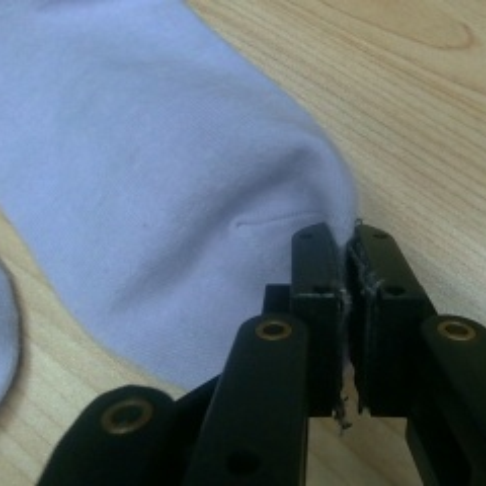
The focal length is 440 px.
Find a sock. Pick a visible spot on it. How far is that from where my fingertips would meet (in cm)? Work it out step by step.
Where the fingertips would meet: pixel (329, 268), depth ≈ 11.2 cm
Sock: pixel (156, 167), depth ≈ 9.9 cm
Forward = object depth − fingertip depth = 9.9 − 11.2 = -1.3 cm
Right of the fingertips ≈ -4.0 cm
Down from the fingertips ≈ -2.4 cm
Straight-line distance = √(forward² + right² + down²) = √((-1.3)² + (-4.0)² + (-2.4)²) = 4.8 cm
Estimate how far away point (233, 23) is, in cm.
13.8
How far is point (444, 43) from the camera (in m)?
0.139
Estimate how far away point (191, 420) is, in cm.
6.4
